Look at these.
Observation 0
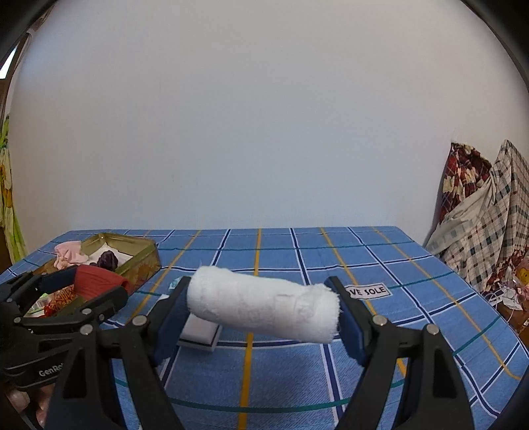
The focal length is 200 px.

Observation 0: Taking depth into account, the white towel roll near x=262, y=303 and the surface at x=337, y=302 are 4 centimetres apart.
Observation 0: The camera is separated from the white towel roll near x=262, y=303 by 9 centimetres.
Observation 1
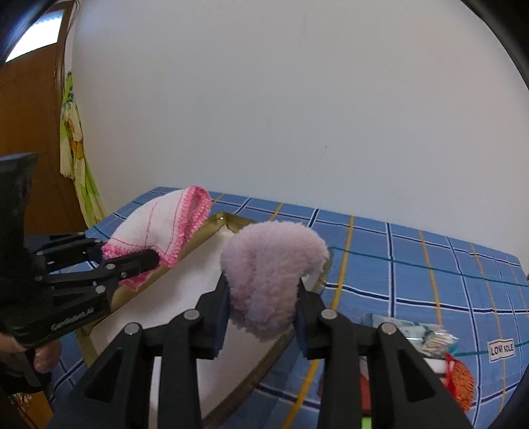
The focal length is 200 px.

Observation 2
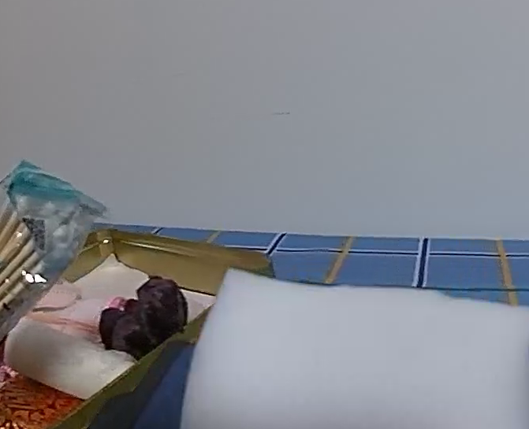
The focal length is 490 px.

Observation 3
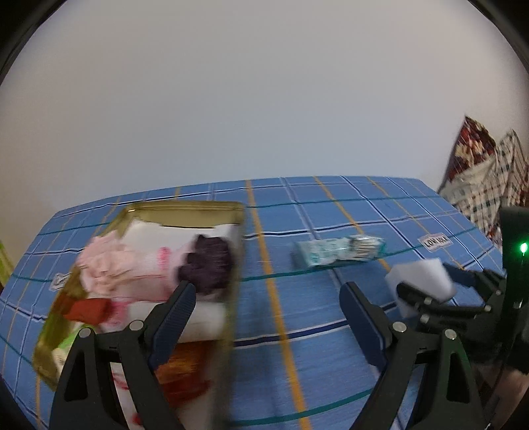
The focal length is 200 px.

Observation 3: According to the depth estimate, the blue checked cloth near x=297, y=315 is 19 centimetres from the camera.
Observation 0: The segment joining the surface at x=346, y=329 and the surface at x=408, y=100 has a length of 65 centimetres.
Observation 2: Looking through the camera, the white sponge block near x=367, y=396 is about 10 centimetres away.
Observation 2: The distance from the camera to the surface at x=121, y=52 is 50 centimetres.
